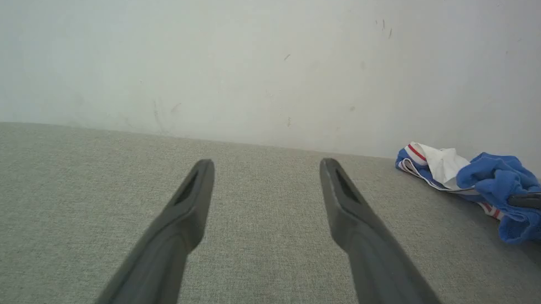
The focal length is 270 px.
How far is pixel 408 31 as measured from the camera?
0.47m

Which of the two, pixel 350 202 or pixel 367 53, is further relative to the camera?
pixel 367 53

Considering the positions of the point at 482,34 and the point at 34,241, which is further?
the point at 482,34

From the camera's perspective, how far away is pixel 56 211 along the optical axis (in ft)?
0.82

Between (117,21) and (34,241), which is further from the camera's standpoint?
(117,21)

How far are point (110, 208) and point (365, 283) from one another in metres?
0.26

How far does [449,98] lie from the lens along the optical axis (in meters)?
0.55

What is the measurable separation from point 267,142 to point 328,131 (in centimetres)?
13.2

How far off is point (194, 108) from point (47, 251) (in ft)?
1.18

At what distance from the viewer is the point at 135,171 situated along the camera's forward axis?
31.9 cm

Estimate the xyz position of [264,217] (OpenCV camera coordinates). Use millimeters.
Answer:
(-6, 65, 280)

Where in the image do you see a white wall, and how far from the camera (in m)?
[279, 17], 0.455 m

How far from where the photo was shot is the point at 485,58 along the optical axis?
0.50 metres

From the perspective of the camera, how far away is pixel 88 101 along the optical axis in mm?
517

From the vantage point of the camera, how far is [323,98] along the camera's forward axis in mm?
536

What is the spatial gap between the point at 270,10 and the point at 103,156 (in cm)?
33.9

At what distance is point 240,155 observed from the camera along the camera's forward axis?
1.265 ft

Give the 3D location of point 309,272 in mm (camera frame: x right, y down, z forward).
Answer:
(32, 98, 232)
